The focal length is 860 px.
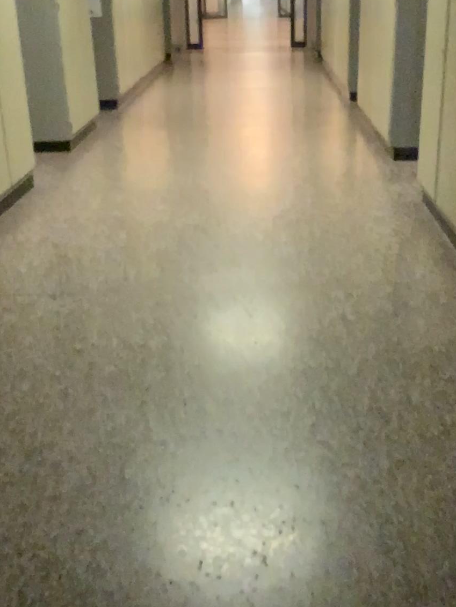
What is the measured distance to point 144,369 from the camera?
324 cm

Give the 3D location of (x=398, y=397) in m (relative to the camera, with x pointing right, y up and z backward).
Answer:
(0.59, -0.33, -2.97)

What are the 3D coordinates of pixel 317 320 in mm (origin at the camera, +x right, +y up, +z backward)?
(379, -74, -3646)

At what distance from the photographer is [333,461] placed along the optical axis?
2.60 m

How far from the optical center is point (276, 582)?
2073 millimetres

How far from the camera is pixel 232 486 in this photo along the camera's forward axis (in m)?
2.49

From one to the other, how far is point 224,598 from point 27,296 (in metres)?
2.32

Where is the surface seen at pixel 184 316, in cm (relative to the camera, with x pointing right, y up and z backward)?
(-19, -6, -373)

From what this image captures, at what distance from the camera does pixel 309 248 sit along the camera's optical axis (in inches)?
181

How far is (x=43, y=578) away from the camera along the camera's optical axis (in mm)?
2125

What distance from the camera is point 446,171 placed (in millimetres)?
4465

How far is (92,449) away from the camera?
8.88ft

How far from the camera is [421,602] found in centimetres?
198
